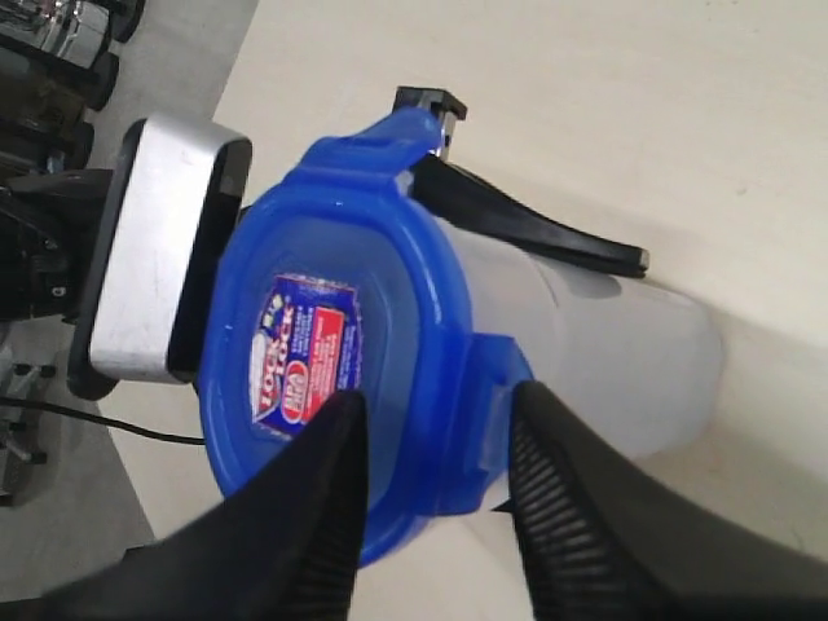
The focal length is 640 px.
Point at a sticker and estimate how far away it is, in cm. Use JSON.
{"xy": [305, 349], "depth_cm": 13.7}
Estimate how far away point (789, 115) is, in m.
0.239
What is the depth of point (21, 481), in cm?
253.2
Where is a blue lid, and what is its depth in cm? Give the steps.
Position in the image: (340, 291)
Edges: (283, 180), (412, 534)
Size in pixels = √((412 - 283)² + (534 - 180)²) = 377 px
True size ≈ 7.8 cm
Distance = focal length · true size / size in pixels = 640 · 7.8 / 377 = 13.2 cm
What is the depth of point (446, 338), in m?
0.113
